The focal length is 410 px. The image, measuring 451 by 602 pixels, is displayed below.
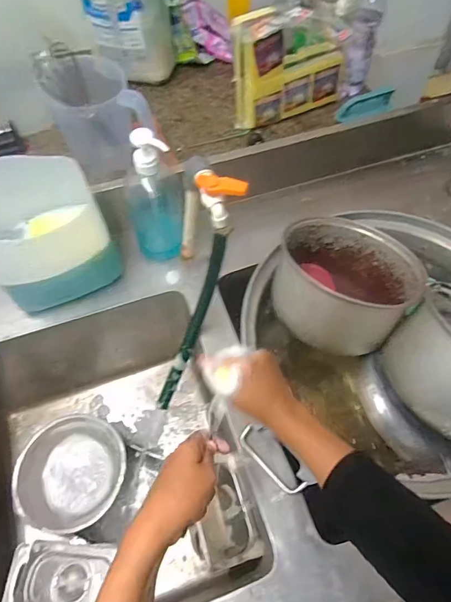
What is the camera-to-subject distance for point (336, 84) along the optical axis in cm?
91.2

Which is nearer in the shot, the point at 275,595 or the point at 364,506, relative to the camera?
the point at 364,506

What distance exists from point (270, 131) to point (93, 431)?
742 millimetres

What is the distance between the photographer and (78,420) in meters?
0.837

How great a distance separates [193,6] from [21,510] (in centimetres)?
121.4

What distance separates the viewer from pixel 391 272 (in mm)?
705

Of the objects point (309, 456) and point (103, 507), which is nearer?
point (309, 456)

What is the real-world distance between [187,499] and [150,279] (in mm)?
450

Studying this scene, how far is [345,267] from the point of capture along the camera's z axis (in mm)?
780

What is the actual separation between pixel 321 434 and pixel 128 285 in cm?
44.5

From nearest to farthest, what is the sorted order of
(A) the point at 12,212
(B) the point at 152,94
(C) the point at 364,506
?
(C) the point at 364,506 → (A) the point at 12,212 → (B) the point at 152,94

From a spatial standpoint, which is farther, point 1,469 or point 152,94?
point 152,94

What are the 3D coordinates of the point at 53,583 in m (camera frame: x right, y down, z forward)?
(-0.287, 0.470, 0.675)

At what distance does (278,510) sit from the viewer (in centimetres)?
54.8

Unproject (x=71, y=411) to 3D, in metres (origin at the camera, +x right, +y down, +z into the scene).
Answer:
(-0.349, 0.250, 0.921)

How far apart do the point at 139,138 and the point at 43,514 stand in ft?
2.341

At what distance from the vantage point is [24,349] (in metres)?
0.937

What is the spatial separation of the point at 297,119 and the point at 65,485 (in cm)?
93.0

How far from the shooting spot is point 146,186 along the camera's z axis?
0.645 meters

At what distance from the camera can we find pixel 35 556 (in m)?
0.692

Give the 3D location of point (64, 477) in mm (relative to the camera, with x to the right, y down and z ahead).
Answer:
(-331, 361, 831)

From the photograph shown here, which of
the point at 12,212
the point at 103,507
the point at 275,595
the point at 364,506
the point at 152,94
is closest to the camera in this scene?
the point at 364,506

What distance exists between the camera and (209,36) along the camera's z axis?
104.6 centimetres
